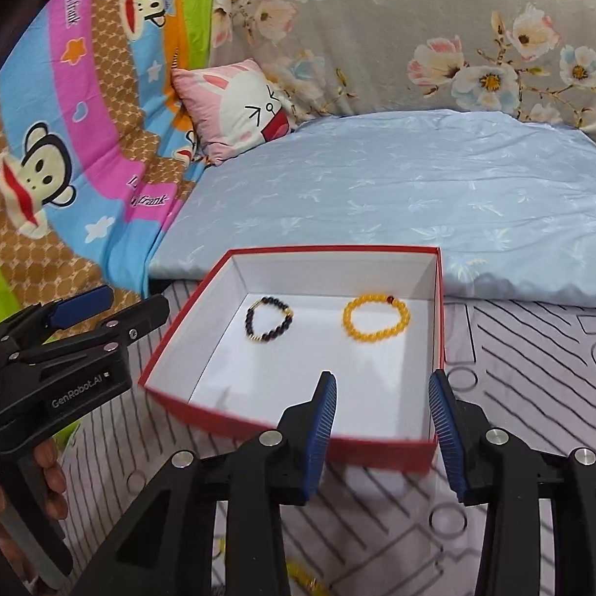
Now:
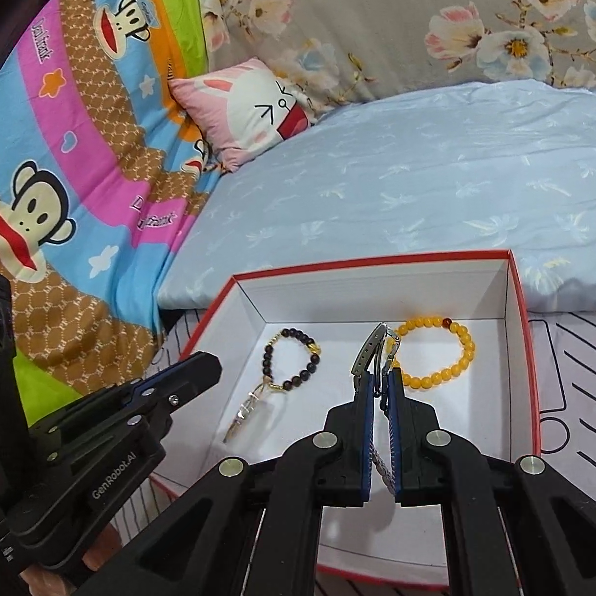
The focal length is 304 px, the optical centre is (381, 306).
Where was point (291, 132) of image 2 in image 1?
[273, 135]
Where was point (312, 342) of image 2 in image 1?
[287, 307]
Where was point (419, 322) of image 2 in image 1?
[369, 298]
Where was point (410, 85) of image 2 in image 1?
[387, 105]
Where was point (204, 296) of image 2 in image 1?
[197, 268]
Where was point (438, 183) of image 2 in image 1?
[396, 198]
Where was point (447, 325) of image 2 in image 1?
[390, 301]
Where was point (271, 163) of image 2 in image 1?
[254, 163]
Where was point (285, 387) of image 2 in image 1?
[264, 338]
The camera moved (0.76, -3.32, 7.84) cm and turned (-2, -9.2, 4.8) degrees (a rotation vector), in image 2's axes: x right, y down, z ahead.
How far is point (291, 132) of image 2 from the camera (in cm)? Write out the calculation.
In image 1: (273, 135)
Lens distortion: too large to triangulate
Depth ~ 76.3 cm
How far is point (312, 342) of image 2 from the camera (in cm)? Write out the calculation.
In image 1: (287, 307)
Lens distortion: small
With the camera's turn undone = (287, 307) rotated by (2, 9.2, -4.8) degrees = (338, 302)
Disparity in y = 302 - 342 = -40 px
Pixels from centre = 302 - 306 = -4 px
Depth = (focal length * move down - pixels from centre * move ahead) / disparity = (304 * (-3.32) - (-4) * 7.84) / (-40) = (-1009.28 - (-31.36)) / (-40) = -977.92 / (-40) = 24.4 cm
